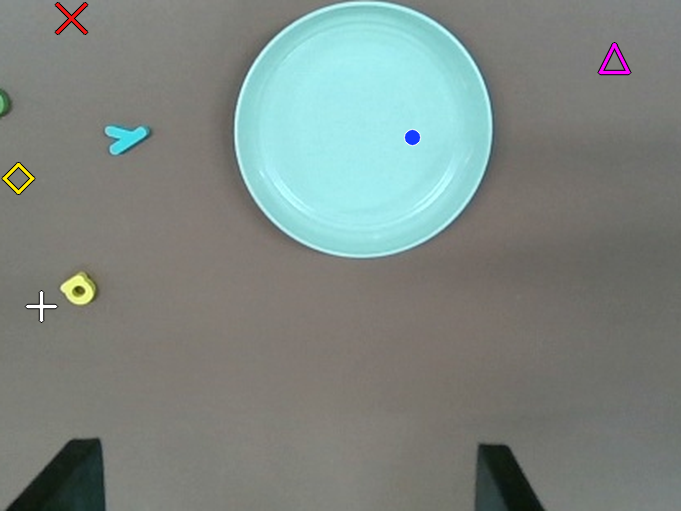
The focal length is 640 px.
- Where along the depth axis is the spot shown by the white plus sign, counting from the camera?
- ~56.2 centimetres
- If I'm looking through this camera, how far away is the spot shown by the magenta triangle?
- ~49.0 centimetres
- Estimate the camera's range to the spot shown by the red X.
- ~47.6 centimetres
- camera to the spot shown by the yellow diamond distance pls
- ~52.0 centimetres
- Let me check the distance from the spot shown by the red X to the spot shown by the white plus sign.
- ~24.9 centimetres
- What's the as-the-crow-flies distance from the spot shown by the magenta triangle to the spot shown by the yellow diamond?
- ~49.1 centimetres
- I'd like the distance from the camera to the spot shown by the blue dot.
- ~50.6 centimetres
